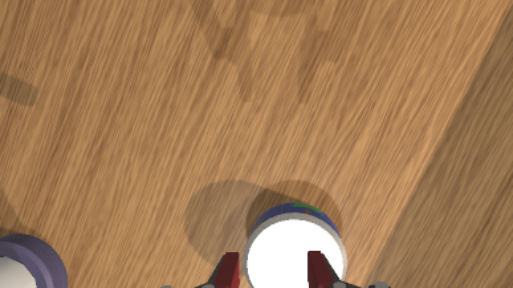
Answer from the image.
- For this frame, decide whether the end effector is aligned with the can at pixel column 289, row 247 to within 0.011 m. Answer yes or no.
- no
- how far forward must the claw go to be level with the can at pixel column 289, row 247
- Around 0.090 m to go.
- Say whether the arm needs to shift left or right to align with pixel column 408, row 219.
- For pixel column 408, row 219, it's right.
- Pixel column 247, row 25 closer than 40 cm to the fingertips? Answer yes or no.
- yes
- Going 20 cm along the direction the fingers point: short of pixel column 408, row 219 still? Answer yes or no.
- no
